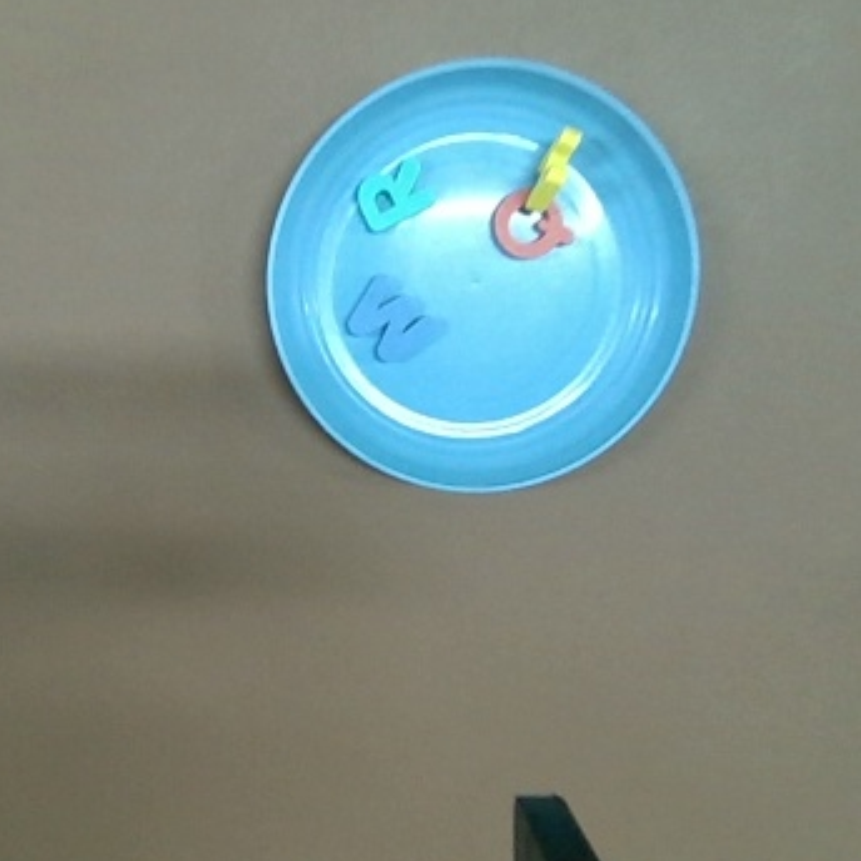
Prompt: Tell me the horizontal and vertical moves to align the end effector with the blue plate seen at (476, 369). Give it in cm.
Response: Move 10.2 cm to the right and 6.7 cm up to align with the blue plate.

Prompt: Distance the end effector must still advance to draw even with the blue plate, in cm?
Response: 31.6 cm or so.

